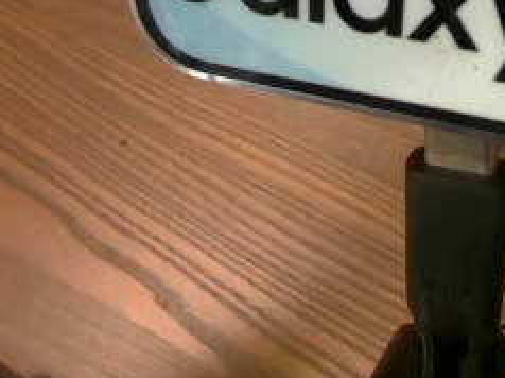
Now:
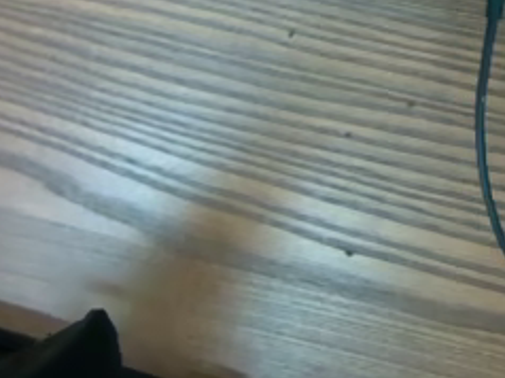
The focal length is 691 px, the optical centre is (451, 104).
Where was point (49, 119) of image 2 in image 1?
[181, 243]
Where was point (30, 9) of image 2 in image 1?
[201, 152]
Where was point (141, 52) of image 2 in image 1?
[280, 209]
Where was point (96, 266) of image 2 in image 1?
out of view
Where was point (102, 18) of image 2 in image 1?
[258, 174]
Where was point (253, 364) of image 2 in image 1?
out of view
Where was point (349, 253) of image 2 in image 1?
out of view
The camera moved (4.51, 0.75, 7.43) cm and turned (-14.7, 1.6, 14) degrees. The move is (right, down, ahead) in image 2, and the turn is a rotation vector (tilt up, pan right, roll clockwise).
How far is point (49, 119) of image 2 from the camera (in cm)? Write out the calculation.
In image 1: (181, 243)
Lens distortion: small
Without the rotation = (181, 243) rotated by (14.7, -1.6, -14) degrees = (187, 128)
Parallax in x = 187 - 49 = 138 px
Pixels from centre = 187 - 451 = -264 px
Depth = (focal length * move right - pixels from centre * move ahead) / parallax = (691 * 4.51 - (-264) * 7.43) / 138 = (3116.41 - (-1961.52)) / 138 = 5077.93 / 138 = 36.8 cm
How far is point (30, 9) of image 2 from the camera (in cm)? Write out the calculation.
In image 1: (201, 152)
Lens distortion: small
Without the rotation = (201, 152) rotated by (14.7, -1.6, -14) degrees = (176, 38)
Parallax in x = 176 - 30 = 146 px
Pixels from centre = 176 - 451 = -275 px
Depth = (focal length * move right - pixels from centre * move ahead) / parallax = (691 * 4.51 - (-275) * 7.43) / 146 = (3116.41 - (-2043.25)) / 146 = 5159.66 / 146 = 35.3 cm
